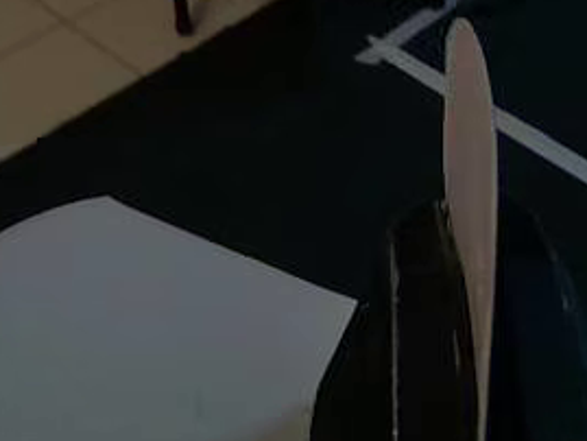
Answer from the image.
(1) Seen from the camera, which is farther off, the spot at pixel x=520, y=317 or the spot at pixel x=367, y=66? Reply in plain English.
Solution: The spot at pixel x=367, y=66 is the farther one.
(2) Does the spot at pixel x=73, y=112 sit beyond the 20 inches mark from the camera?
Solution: Yes
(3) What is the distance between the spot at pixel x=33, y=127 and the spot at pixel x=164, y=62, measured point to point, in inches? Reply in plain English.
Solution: I get 7.5 inches.
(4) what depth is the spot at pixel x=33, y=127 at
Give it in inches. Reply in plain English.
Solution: 44.4 inches or so.
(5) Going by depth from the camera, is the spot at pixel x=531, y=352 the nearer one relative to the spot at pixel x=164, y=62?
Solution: Yes
